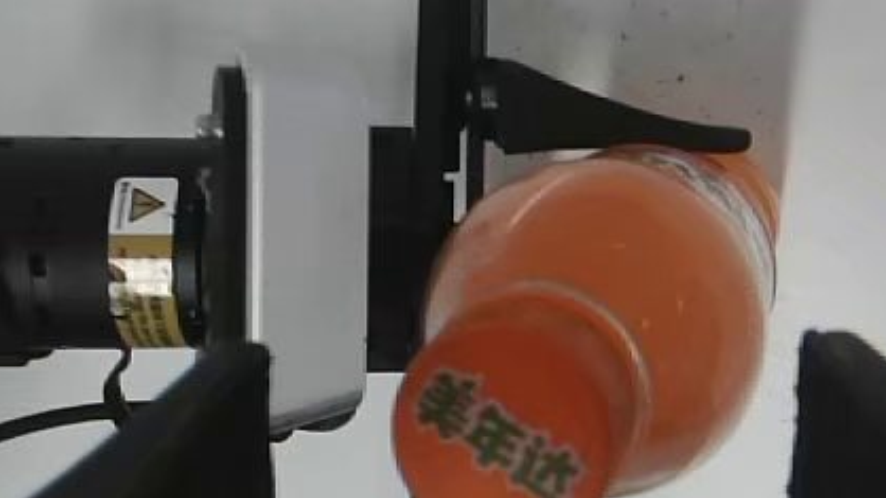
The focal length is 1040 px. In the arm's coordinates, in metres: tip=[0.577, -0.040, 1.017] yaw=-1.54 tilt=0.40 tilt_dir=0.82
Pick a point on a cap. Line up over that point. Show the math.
Cap: pixel (505, 441)
Spot straight below the gripper: (542, 405)
Gap right in the image ≈ -0.005 m
Gap up in the image ≈ -0.004 m
Image right, in the arm's axes = (cos(yaw), sin(yaw)) = (cos(-1.54), sin(-1.54)) = (0.031, -1.000)
Image up, in the arm's axes = (-sin(yaw), cos(yaw)) = (1.000, 0.031)
Move = gap right × image right + gap up × image up = -0.005 × (0.031, -1.000) + (-0.004) × (1.000, 0.031) = (-0.004, 0.005) m
Goal = tip + move = (0.577, -0.040) + (-0.004, 0.005) = (0.573, -0.035) m
Distance to move = √((-0.004)² + 0.005²) = 0.006 m
Lined up before the move (within 0.02 m)? 0.006 < 0.02, so yes
